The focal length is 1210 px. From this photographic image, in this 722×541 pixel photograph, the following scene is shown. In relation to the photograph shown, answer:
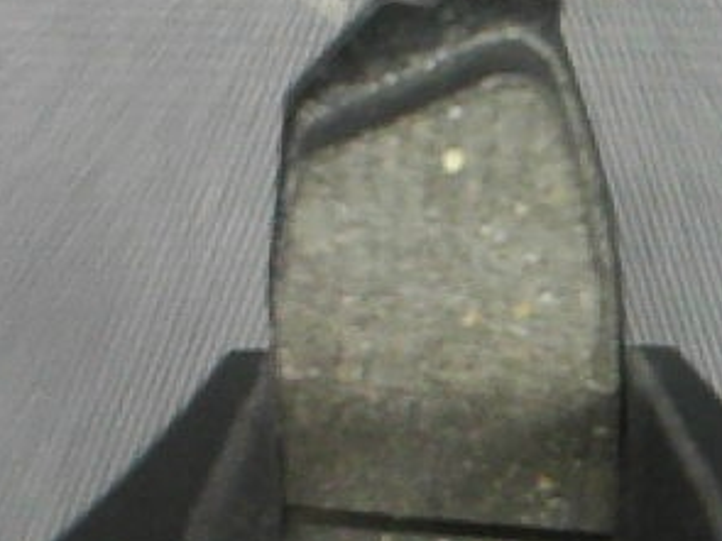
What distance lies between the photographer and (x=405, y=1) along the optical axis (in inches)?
4.32

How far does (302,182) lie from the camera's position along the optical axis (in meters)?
0.108

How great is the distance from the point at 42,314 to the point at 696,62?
0.109 metres

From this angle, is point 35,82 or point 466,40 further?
point 35,82

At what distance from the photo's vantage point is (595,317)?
0.108 m

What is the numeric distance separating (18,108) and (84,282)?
0.029m

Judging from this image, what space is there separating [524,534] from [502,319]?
2.1 cm

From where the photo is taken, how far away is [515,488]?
0.370 ft

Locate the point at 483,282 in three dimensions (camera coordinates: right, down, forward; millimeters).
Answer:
(11, 1, 108)

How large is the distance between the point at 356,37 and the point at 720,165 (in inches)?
3.84

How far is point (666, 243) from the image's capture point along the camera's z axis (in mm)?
189

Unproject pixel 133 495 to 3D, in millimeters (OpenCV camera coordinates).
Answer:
(-16, 16, 92)

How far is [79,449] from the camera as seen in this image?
0.634 ft

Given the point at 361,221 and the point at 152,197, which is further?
the point at 152,197

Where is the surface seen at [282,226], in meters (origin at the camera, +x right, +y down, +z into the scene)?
(-0.007, -0.004, 0.110)

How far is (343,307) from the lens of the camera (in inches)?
4.29

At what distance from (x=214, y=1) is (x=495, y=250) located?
97 mm

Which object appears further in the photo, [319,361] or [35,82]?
[35,82]

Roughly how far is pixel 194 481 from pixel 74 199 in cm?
10.6

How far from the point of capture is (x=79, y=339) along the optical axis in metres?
0.192

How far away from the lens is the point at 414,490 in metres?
0.114
